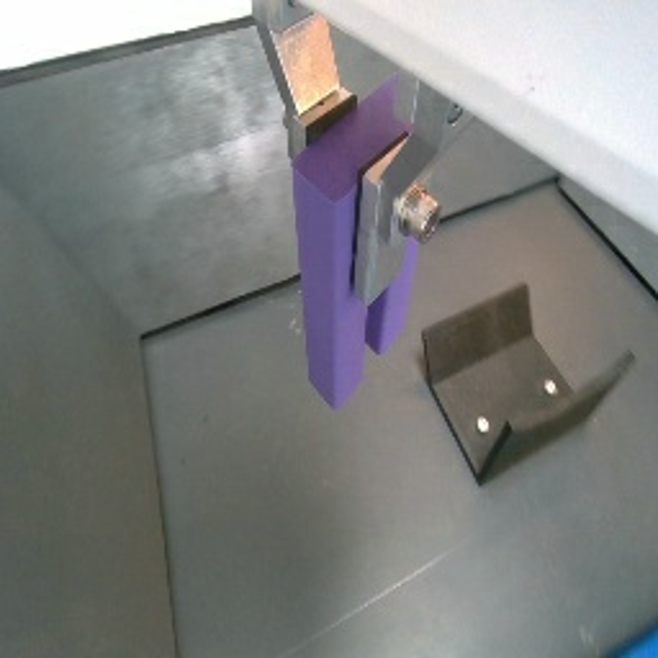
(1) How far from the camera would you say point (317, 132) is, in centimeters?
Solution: 13 centimeters or so.
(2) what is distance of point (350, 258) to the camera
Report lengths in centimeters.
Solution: I'd say 14 centimeters.
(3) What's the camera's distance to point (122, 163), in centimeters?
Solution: 39 centimeters from the camera.
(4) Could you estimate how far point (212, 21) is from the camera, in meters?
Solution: Estimated at 0.45 meters.
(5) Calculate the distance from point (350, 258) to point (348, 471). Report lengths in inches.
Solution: Straight line: 9 inches.
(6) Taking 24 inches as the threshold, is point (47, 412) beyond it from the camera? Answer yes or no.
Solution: No
